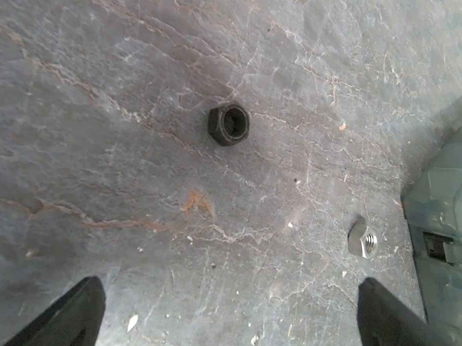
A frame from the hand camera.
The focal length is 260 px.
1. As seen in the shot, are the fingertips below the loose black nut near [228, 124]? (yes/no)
yes
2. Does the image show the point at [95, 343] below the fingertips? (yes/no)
yes
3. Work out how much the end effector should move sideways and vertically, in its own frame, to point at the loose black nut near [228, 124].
right: 0.1in; up: 1.3in
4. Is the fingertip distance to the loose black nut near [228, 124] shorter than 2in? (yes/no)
no
